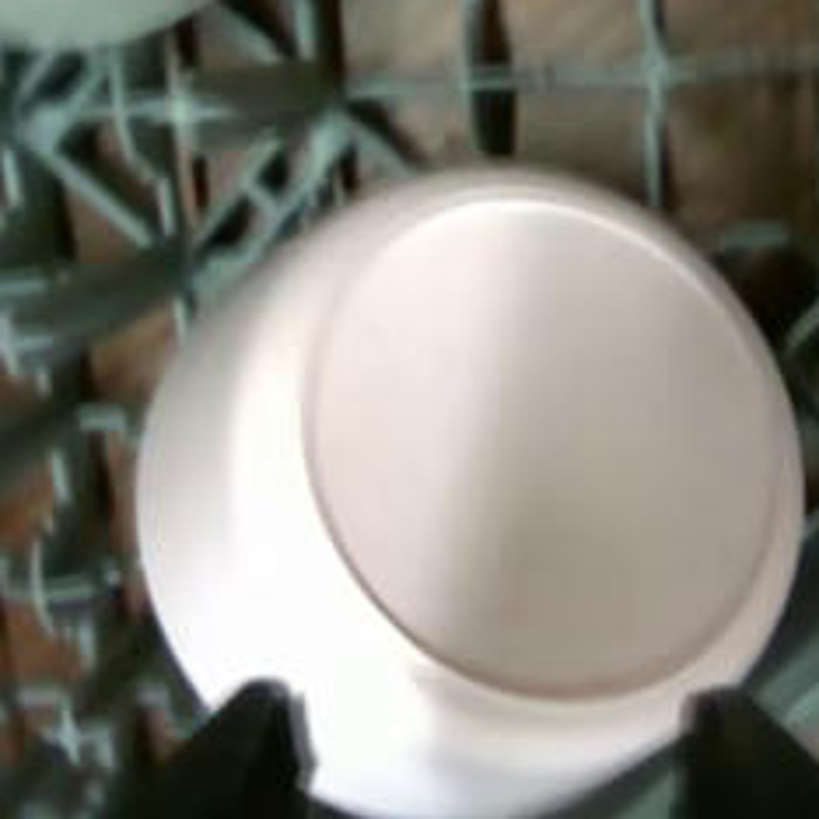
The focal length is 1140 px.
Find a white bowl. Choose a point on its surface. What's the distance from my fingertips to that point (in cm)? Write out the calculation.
Where the fingertips would meet: at (487, 744), depth ≈ 9.5 cm
White bowl: at (474, 467), depth ≈ 18.4 cm
Ahead = object depth − fingertip depth = 18.4 − 9.5 = 8.9 cm
Right of the fingertips ≈ -0.2 cm
Down from the fingertips ≈ -1.2 cm
Straight-line distance = √(ahead² + right² + down²) = √(8.9² + (-0.2)² + (-1.2)²) = 9.0 cm
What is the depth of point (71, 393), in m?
0.281
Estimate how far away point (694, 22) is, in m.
0.249
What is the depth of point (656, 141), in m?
0.256
